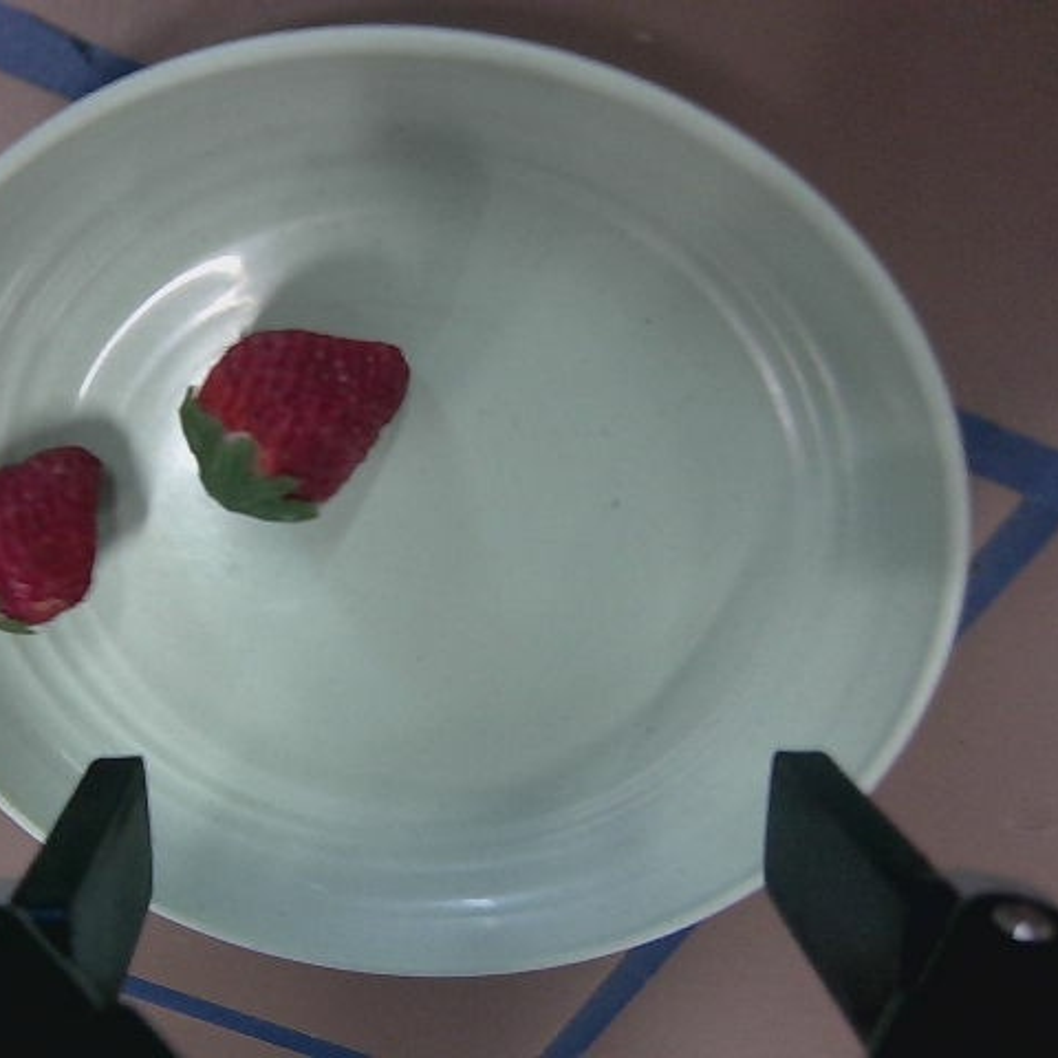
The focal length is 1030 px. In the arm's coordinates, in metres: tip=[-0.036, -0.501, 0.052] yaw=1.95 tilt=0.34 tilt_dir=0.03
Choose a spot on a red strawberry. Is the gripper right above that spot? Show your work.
Red strawberry: pixel (287, 413)
Where the gripper would land: (476, 584)
Offset right in the image ≈ -0.030 m
Offset up in the image ≈ 0.047 m
Image right, in the arm's axes = (cos(yaw), sin(yaw)) = (cos(1.95), sin(1.95)) = (-0.370, 0.929)
Image up, in the arm's axes = (-sin(yaw), cos(yaw)) = (-0.929, -0.370)
Move = offset right × image right + offset up × image up = -0.030 × (-0.370, 0.929) + 0.047 × (-0.929, -0.370) = (-0.033, -0.045) m
Goal = tip + move = (-0.036, -0.501) + (-0.033, -0.045) = (-0.069, -0.546) m
Distance to move = √((-0.033)² + (-0.045)²) = 0.056 m
Lined up (within 0.02 m)? 0.056 ≥ 0.02, so no
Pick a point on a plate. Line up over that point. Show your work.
Plate: pixel (459, 721)
Where the gripper would land: (476, 584)
Offset right in the image ≈ -0.002 m
Offset up in the image ≈ -0.036 m
Image right, in the arm's axes = (cos(yaw), sin(yaw)) = (cos(1.95), sin(1.95)) = (-0.370, 0.929)
Image up, in the arm's axes = (-sin(yaw), cos(yaw)) = (-0.929, -0.370)
Move = offset right × image right + offset up × image up = -0.002 × (-0.370, 0.929) + (-0.036) × (-0.929, -0.370) = (0.034, 0.011) m
Goal = tip + move = (-0.036, -0.501) + (0.034, 0.011) = (-0.002, -0.490) m
Distance to move = √(0.034² + 0.011²) = 0.036 m
Lined up to begin with (within 0.02 m)? 0.036 ≥ 0.02, so no
